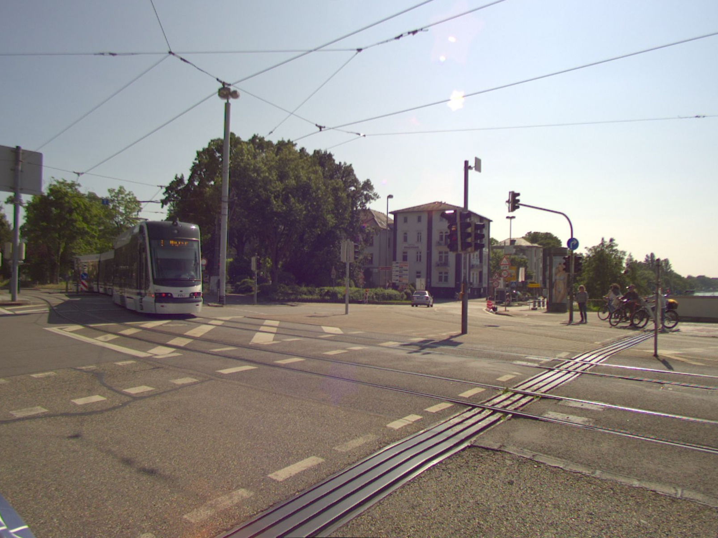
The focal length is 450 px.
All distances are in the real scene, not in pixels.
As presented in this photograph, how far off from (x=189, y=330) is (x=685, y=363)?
12045mm

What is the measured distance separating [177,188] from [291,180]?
2172 cm

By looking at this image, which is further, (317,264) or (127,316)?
(317,264)

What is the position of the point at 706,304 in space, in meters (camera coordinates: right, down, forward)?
(15.37, 1.52, 20.64)

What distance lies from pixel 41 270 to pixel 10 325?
60561mm

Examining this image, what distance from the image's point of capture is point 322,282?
5307cm

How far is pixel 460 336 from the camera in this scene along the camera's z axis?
41.6ft

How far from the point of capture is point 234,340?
11.0 metres

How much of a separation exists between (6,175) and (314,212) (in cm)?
1983

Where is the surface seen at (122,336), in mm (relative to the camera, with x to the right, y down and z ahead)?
(-6276, 1750, 11582)

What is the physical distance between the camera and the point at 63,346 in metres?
9.49

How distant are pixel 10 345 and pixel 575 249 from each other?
72.2 feet

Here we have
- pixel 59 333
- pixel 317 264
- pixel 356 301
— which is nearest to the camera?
pixel 59 333

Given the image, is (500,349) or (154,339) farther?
(154,339)

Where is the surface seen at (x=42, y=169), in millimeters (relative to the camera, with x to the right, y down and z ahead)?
(-17573, -5370, 23984)

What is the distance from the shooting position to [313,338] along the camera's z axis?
38.4 ft

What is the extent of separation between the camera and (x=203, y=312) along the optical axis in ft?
51.7

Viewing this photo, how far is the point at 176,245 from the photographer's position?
15970mm

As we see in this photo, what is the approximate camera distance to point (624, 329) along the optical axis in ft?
59.5

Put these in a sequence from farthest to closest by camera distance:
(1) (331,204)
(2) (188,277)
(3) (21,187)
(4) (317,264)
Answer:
(4) (317,264)
(1) (331,204)
(3) (21,187)
(2) (188,277)

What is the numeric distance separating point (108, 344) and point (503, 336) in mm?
10209

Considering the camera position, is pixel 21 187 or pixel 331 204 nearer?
pixel 21 187

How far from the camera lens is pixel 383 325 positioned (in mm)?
15722
